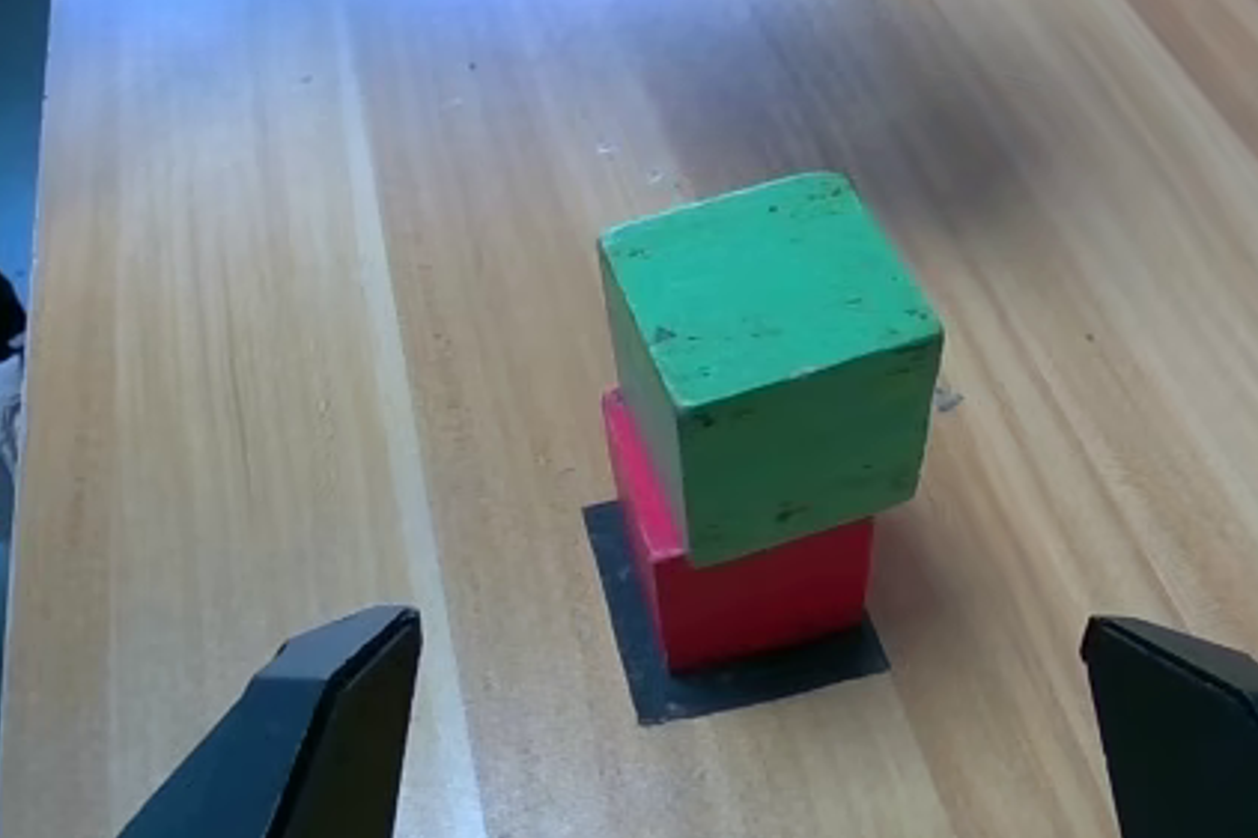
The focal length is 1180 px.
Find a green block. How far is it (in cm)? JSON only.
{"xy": [773, 329], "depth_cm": 16.7}
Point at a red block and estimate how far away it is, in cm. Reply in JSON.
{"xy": [773, 597], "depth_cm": 21.5}
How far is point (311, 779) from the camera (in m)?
0.09
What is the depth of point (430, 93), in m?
0.34
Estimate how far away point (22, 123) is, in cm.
161.3
